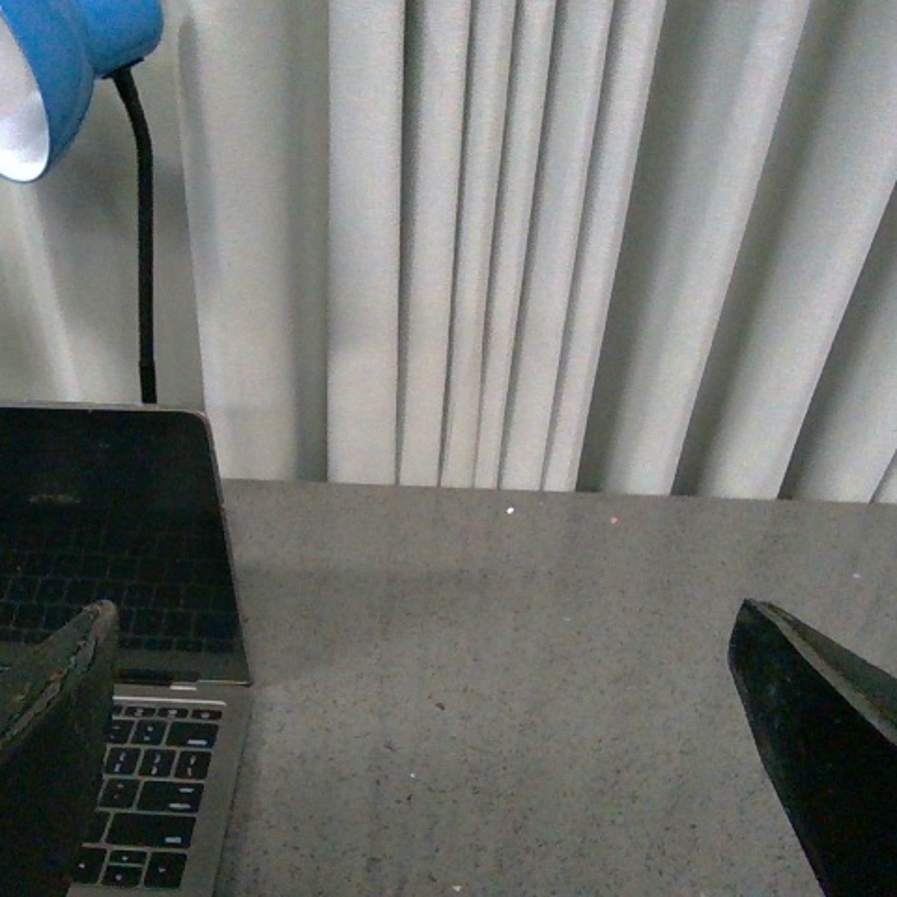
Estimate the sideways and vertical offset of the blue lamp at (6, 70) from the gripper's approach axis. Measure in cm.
Move the gripper 17.4 centimetres left and 5.4 centimetres up.
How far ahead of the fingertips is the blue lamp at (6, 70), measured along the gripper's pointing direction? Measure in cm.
Approx. 31.9 centimetres.
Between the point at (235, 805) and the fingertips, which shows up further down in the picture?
In the picture, the point at (235, 805) appears further down.
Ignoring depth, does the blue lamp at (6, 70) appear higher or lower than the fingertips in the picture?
In the picture, the blue lamp at (6, 70) appears higher than the fingertips.
